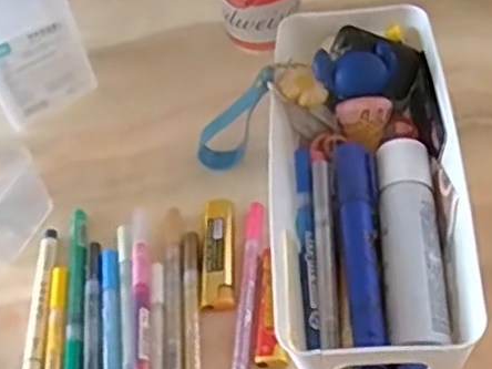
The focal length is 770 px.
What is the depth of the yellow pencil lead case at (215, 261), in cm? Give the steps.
Edges: (217, 199), (217, 310)
Real span: about 7.1 cm
Span in the image = 310 - 199 = 111 px
Depth = focal length * real span / span in the image = 770 * 7.1 / 111 = 49.3 cm
